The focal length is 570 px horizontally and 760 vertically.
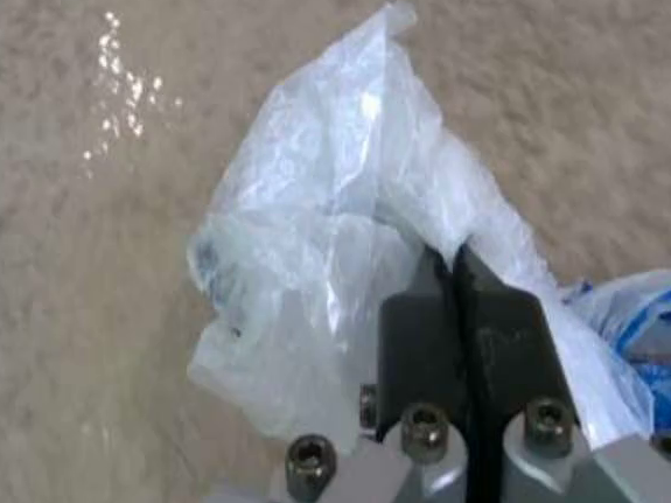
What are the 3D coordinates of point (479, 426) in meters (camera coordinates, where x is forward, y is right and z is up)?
(0.098, 0.026, -0.023)

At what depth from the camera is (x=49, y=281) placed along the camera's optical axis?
8.14 inches

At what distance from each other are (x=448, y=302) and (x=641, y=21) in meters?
0.124

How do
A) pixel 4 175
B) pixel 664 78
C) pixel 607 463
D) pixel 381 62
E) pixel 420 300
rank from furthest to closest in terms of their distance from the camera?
pixel 4 175
pixel 664 78
pixel 381 62
pixel 420 300
pixel 607 463

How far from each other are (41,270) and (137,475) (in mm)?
78

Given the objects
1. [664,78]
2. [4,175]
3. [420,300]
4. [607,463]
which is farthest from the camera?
[4,175]

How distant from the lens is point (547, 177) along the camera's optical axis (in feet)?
0.562

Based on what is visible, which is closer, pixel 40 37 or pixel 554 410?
pixel 554 410

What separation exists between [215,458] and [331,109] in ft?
0.259

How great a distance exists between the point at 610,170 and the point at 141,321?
15.1cm

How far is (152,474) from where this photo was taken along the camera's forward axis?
164 millimetres

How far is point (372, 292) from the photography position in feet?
0.432

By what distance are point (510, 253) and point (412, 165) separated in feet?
0.095

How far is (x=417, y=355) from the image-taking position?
10.7 cm

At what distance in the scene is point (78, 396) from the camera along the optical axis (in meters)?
0.181

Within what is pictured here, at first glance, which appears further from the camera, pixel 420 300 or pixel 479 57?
pixel 479 57

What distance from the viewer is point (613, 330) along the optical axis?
0.132 meters

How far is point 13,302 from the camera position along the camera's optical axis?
20.7cm

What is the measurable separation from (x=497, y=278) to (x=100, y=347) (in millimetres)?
129

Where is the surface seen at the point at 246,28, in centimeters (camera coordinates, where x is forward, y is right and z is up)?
(23.8, -3.5, 6.7)

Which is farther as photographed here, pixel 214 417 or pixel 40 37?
pixel 40 37

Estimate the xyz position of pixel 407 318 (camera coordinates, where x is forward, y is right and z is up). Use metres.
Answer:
(0.116, 0.015, -0.010)

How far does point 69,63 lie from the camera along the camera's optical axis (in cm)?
25.9
